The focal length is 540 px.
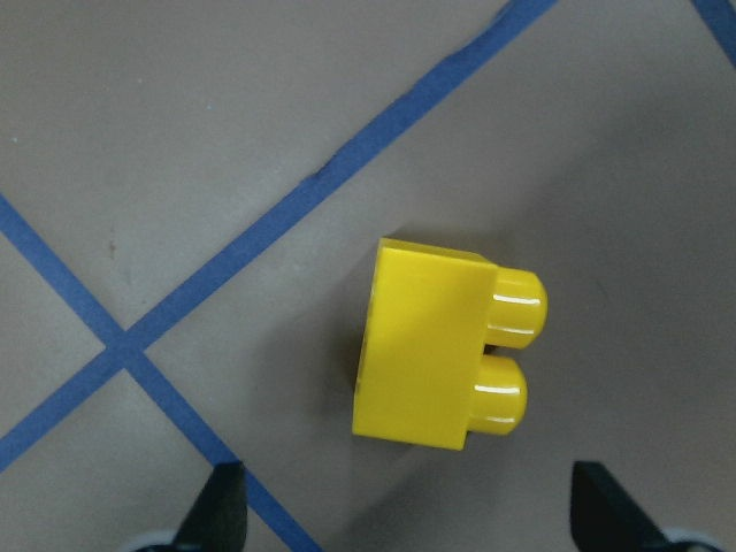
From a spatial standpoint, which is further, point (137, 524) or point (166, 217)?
point (137, 524)

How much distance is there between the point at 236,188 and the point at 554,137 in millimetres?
118

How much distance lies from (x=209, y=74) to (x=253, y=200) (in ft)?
0.154

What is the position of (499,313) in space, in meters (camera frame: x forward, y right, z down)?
(0.180, 0.041, 0.013)

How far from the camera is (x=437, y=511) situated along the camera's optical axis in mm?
223

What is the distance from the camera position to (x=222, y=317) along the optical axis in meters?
0.209

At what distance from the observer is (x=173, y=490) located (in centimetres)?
22.3

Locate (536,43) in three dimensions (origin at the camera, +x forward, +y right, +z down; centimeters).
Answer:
(18.8, 5.6, -8.1)

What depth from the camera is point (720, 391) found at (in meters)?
0.212

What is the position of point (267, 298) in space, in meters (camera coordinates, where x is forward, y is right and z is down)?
(0.207, -0.042, 0.009)

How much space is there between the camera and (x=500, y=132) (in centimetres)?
19.5

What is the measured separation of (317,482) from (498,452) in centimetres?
7.5

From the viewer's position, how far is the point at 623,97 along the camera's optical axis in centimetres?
19.2

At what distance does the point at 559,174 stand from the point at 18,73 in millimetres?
199

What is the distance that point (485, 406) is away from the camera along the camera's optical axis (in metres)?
0.184

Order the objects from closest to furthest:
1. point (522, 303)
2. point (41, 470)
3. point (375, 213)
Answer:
point (522, 303) < point (375, 213) < point (41, 470)

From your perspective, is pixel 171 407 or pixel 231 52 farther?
pixel 171 407

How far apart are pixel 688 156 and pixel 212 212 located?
0.579 feet

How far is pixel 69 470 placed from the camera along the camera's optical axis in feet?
0.726

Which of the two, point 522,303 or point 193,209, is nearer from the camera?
point 522,303

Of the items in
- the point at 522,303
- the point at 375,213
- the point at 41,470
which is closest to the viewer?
the point at 522,303

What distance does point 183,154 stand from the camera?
198 mm
